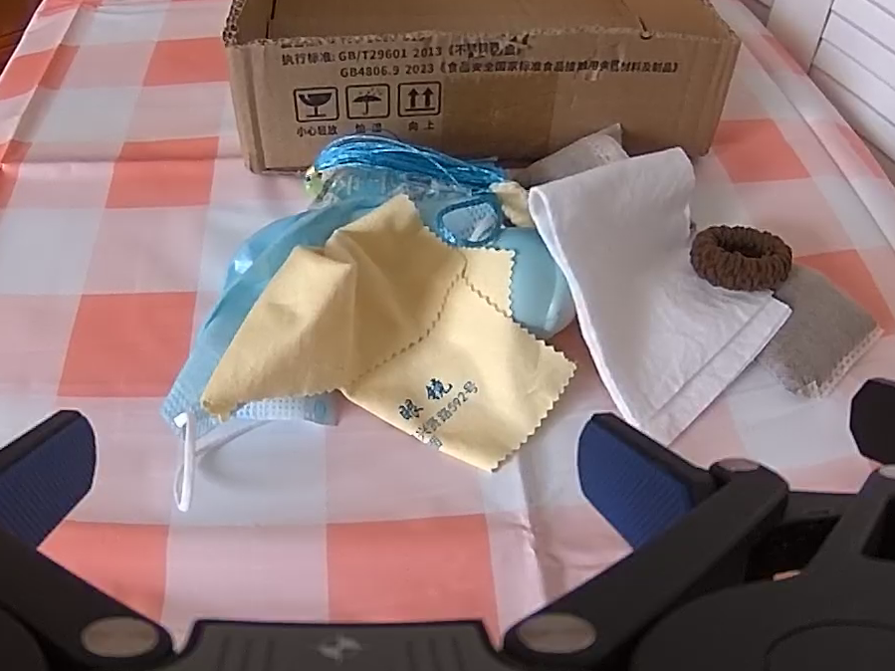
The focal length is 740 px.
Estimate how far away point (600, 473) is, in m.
0.118
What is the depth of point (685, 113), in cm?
34.7
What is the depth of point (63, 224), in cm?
35.6
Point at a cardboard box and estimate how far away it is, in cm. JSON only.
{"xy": [487, 48], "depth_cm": 32.3}
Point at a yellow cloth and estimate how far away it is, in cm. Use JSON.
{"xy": [393, 318], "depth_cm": 28.4}
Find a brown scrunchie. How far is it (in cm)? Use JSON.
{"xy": [742, 259], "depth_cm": 27.9}
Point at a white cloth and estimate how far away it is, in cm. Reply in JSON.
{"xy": [670, 339], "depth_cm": 27.6}
